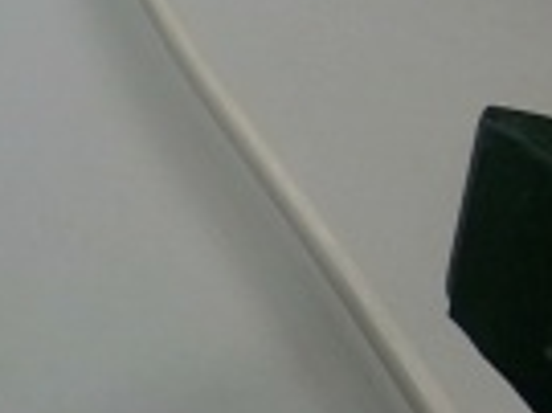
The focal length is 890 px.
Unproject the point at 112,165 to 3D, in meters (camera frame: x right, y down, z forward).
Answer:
(-0.043, -0.011, 0.231)

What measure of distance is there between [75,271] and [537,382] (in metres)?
0.13

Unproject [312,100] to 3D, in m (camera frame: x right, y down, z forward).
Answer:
(0.009, -0.031, 0.265)

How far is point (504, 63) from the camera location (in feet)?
0.96

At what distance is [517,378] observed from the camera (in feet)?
0.35

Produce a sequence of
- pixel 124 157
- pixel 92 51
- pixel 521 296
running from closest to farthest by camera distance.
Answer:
pixel 521 296
pixel 124 157
pixel 92 51

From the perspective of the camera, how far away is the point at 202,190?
23.1 cm

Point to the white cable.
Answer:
(300,214)

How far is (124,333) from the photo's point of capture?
196 mm

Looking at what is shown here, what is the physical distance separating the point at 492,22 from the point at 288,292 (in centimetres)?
14.0

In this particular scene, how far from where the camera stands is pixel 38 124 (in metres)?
0.24

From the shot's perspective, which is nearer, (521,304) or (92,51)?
(521,304)

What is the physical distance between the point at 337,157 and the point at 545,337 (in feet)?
0.50

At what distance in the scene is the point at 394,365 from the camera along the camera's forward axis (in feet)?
0.62

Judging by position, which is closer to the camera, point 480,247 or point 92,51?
point 480,247

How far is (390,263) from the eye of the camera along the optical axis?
22.6cm

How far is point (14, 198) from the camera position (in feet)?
0.71

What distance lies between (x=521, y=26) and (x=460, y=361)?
0.14 m
